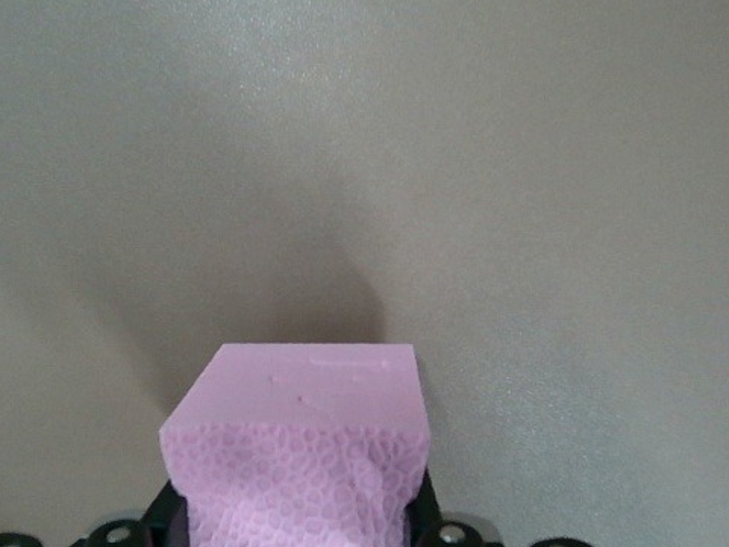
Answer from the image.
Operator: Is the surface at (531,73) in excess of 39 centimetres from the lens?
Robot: No
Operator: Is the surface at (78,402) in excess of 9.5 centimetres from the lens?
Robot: Yes
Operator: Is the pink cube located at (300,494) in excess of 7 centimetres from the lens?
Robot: Yes
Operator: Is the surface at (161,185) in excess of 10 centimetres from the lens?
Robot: Yes
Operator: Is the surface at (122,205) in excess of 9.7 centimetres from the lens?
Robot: Yes
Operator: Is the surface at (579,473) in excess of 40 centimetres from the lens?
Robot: No
